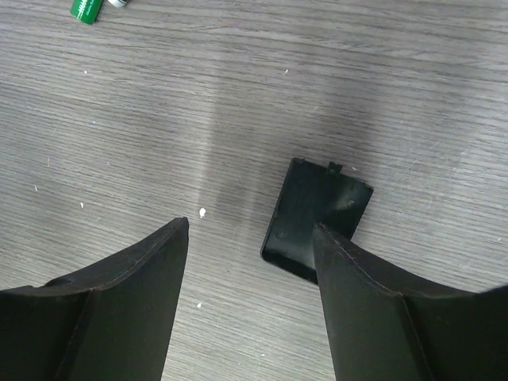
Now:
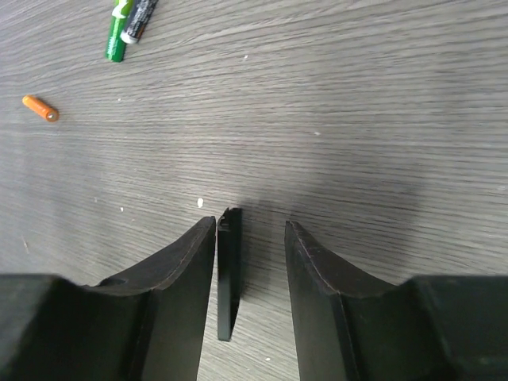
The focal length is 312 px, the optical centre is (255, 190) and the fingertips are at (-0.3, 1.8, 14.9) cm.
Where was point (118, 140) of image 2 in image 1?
[81, 124]
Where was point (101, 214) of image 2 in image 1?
[44, 206]
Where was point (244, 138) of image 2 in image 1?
[270, 157]
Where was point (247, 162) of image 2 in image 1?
[269, 181]
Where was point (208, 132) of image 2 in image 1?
[223, 141]
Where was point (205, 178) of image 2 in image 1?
[212, 189]
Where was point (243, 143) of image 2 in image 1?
[267, 161]
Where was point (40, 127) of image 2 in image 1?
out of view
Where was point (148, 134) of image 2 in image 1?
[133, 126]
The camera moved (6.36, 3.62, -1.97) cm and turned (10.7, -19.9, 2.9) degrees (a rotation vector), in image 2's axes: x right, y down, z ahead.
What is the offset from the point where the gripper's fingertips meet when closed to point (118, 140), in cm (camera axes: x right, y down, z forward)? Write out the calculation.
Match in image 1: (81, 124)
Lens distortion: small
Corrected for the turn = (81, 124) rotated by (-10.7, 19.9, -2.9) degrees = (205, 193)
Shift in x = 205 - 118 = 87 px
Pixels from centre = 205 - 255 = -50 px
Depth = (focal length * move right - pixels from centre * move ahead) / shift = (312 * 6.36 - (-50) * (-1.97)) / 87 = (1984.32 - 98.5) / 87 = 1885.82 / 87 = 21.7 cm
Right of the camera = (x - centre x) * depth / focal length = (118 - 255) * 21.7 / 312 = -9.5 cm
Down from the camera = (y - centre y) * depth / focal length = (140 - 190) * 21.7 / 312 = -3.5 cm
Offset = (right, down, depth) - fingertips = (-9.5, -3.5, 21.7) - (-0.3, 1.8, 14.9) = (-9.2, -5.3, 6.8) cm
Between the fingers? no
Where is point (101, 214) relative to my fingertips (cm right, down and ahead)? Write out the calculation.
Match in image 1: (44, 206)
Lens distortion: small
Corrected for the turn = (44, 206) rotated by (-10.7, 19.9, -2.9) degrees = (175, 266)
Shift in x = 175 - 101 = 74 px
Pixels from centre = 175 - 255 = -80 px
Depth = (focal length * move right - pixels from centre * move ahead) / shift = (312 * 6.36 - (-80) * (-1.97)) / 74 = (1984.32 - 157.6) / 74 = 1826.72 / 74 = 24.7 cm
Right of the camera ~ -12.3 cm
Down from the camera ~ 2.0 cm
Offset = (right, down, depth) - fingertips = (-12.3, 2.0, 24.7) - (-0.3, 1.8, 14.9) = (-12.0, 0.2, 9.8) cm
Between the fingers? no
